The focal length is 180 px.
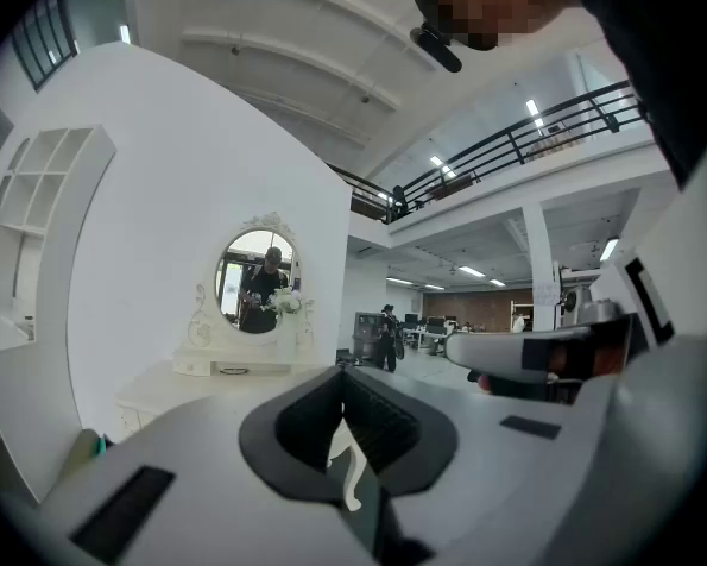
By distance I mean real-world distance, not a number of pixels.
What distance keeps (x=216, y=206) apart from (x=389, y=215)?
122.17 inches

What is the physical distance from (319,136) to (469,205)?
4245mm

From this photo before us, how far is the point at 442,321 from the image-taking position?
15.753 feet

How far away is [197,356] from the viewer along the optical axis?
586 millimetres

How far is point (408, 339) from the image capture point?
217.11 inches

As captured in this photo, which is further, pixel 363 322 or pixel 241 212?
pixel 363 322

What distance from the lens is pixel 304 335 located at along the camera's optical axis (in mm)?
925

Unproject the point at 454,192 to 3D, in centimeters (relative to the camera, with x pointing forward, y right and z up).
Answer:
(243.5, 157.8, 139.5)

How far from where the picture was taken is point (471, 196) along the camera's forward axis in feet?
6.169

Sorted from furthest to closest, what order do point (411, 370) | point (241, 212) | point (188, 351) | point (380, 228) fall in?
1. point (411, 370)
2. point (380, 228)
3. point (241, 212)
4. point (188, 351)

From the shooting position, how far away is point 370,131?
382.1 centimetres

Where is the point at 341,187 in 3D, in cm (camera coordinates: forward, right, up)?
(117.2, -7.7, 67.4)

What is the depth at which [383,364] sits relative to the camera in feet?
12.230

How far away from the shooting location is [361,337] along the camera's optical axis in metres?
3.872

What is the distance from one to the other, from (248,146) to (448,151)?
5232 millimetres

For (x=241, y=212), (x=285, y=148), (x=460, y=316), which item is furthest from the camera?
(x=460, y=316)

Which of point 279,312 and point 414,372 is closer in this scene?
point 279,312

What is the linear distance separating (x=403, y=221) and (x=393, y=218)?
48.1 centimetres

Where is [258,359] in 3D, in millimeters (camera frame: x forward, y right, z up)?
(745, -443, -365)

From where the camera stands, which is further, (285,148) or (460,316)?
(460,316)

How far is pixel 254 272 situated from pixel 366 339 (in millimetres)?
3409

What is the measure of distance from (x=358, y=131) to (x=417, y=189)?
2.649 m

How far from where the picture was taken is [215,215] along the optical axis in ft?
2.377
